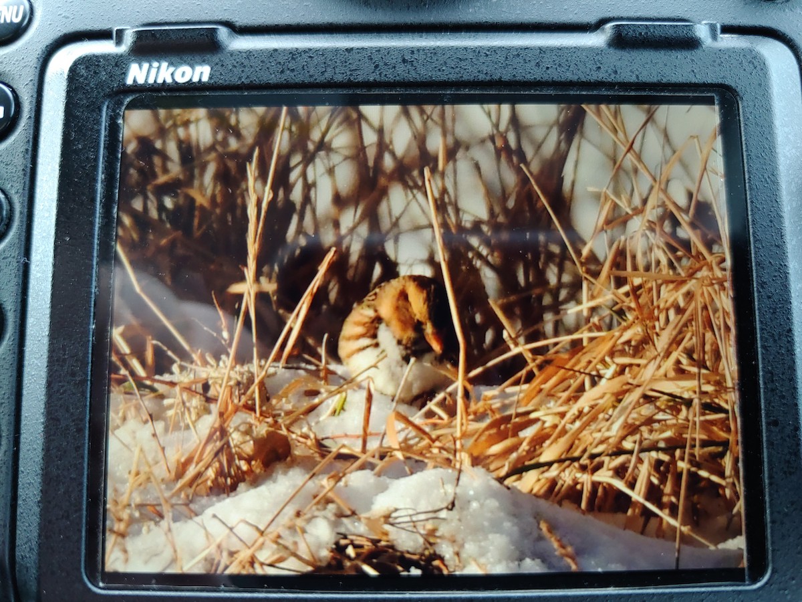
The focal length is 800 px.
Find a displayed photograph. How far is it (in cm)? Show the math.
Location: (421, 340)
Endpoints: (103, 350), (734, 336)
Apparent span = √((734 − 103)² + (350 − 336)²) = 631 px
Actual span ≈ 6.6 cm
Distance from the camera = focal length × actual span / apparent span = 800 × 6.6 / 631 = 8.4 cm
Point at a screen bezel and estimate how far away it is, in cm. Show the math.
Location: (442, 97)
Endpoints: (91, 382), (750, 281)
Apparent span = √((750 − 91)² + (382 − 281)²) = 667 px
Actual span ≈ 7.0 cm
Distance from the camera = focal length × actual span / apparent span = 800 × 7.0 / 667 = 8.4 cm
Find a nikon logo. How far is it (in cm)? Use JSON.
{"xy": [166, 73], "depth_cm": 8.5}
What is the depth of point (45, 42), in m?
0.09
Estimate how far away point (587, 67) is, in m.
0.08
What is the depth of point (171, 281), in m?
0.08
